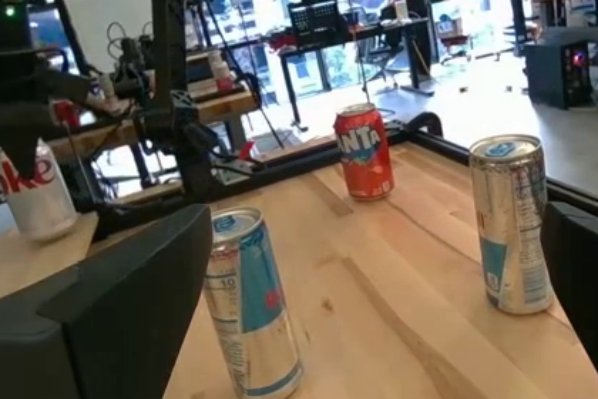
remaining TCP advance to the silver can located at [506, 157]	20.9 centimeters
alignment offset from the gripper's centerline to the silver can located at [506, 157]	10.4 centimeters right; 6.1 centimeters down
